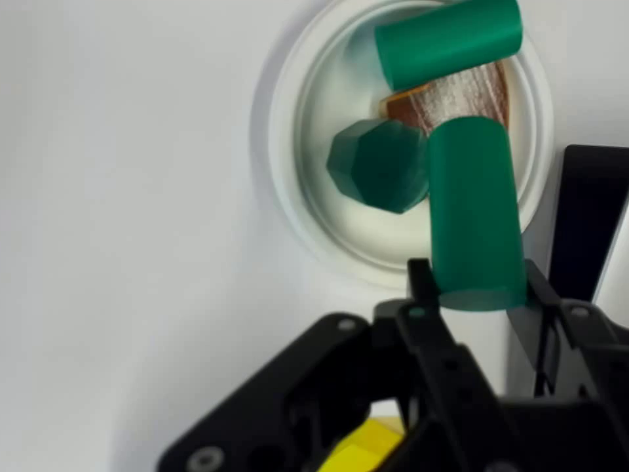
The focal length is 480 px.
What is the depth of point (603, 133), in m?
0.29
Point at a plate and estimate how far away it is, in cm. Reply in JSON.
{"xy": [371, 233], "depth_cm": 24.8}
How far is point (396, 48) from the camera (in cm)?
20.6
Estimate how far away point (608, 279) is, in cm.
25.1
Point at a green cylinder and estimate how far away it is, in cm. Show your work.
Position in the image: (476, 210)
Endpoints: (468, 117), (480, 310)
Apparent size = √((480 − 468)² + (310 − 117)²) = 193 px
Actual size ≈ 6.6 cm
Depth = focal length × actual size / apparent size = 480 × 6.6 / 193 = 16.4 cm
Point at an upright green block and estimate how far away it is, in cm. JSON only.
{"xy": [378, 165], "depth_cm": 19.9}
